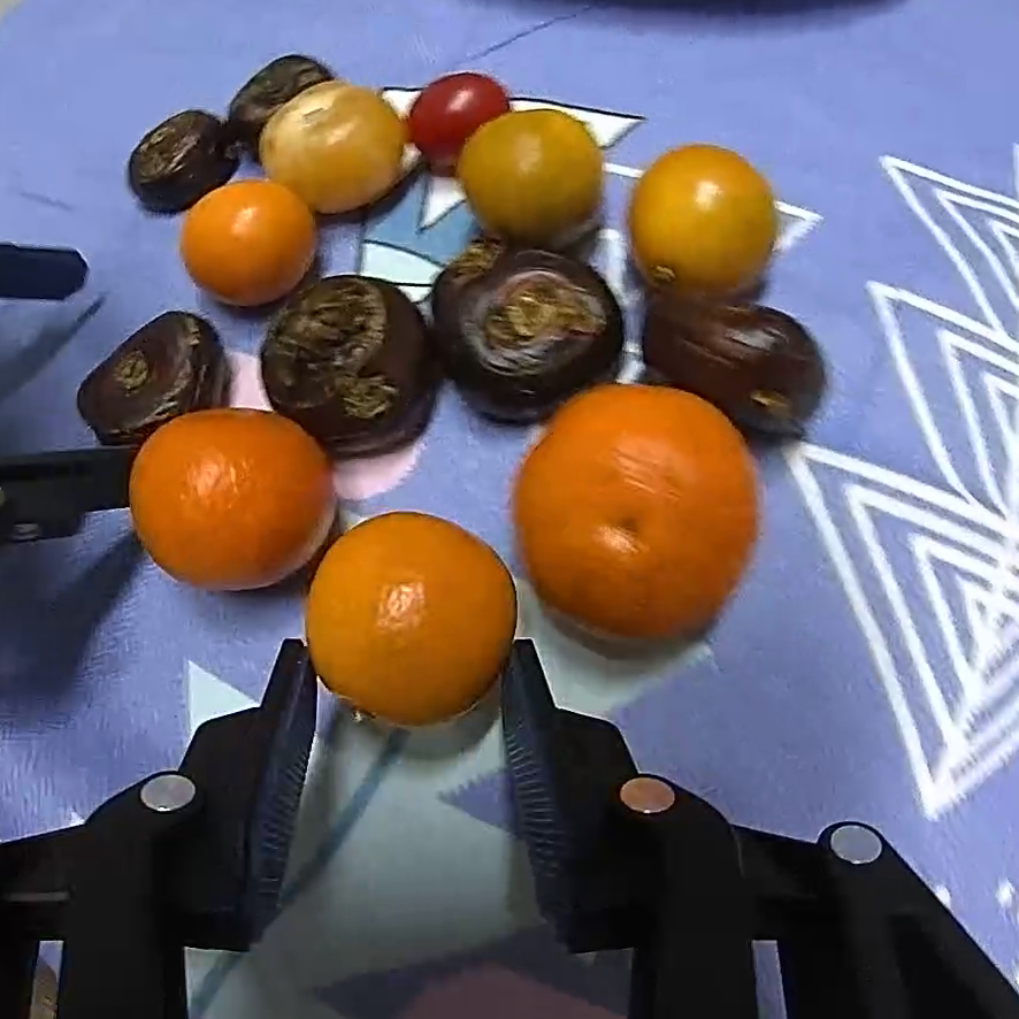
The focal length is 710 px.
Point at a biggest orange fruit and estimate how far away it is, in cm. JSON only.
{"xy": [638, 484], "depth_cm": 10.9}
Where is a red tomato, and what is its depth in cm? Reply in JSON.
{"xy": [453, 106], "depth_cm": 17.6}
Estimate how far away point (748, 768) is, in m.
0.117
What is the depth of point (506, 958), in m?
0.113
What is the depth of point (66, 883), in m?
0.062
